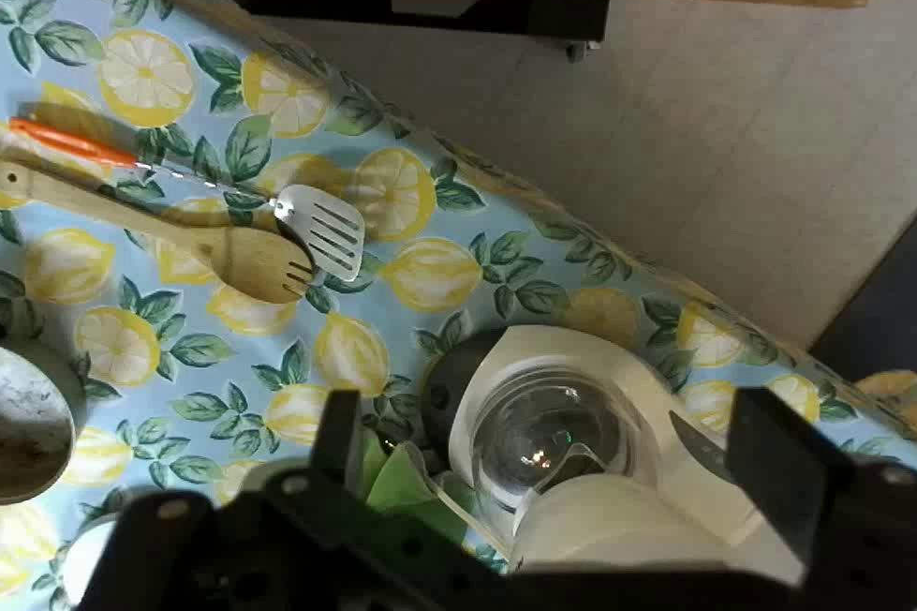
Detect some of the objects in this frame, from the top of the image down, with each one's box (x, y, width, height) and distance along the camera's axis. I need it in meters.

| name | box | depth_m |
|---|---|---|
| metal slotted spatula | [9, 117, 356, 165] | 0.594 |
| white coffee maker | [423, 326, 379, 256] | 0.506 |

